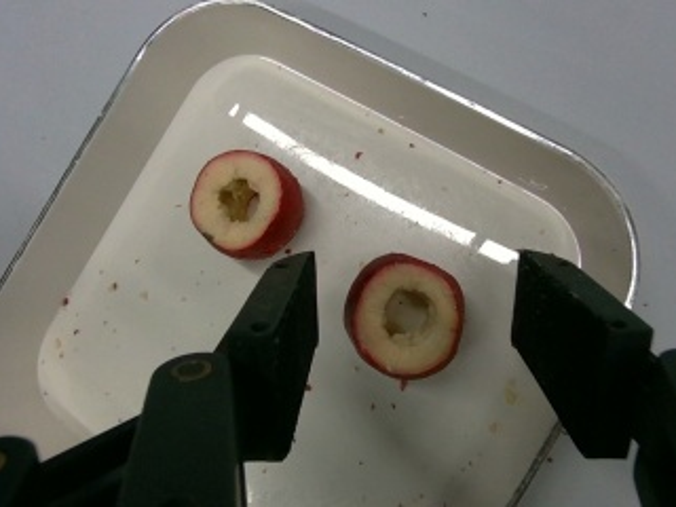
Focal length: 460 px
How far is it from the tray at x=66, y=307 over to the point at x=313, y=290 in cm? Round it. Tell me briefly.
Roughly 10 cm in a straight line.
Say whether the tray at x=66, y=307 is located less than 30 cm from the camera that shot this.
Yes
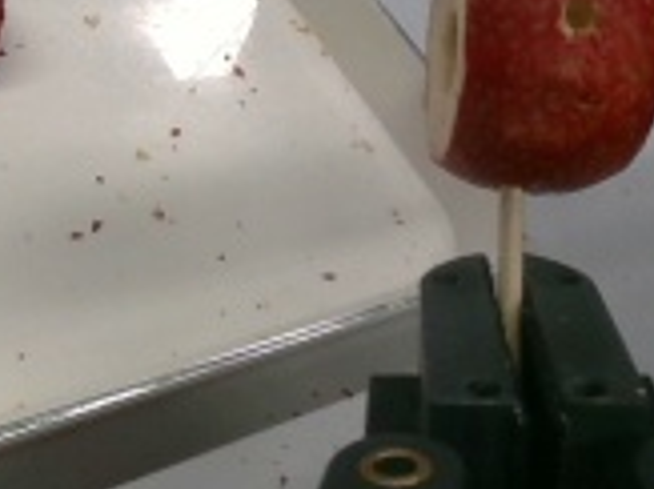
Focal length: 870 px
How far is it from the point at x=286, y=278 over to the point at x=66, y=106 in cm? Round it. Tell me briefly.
Roughly 6 cm in a straight line.
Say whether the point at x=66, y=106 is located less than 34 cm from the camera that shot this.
Yes
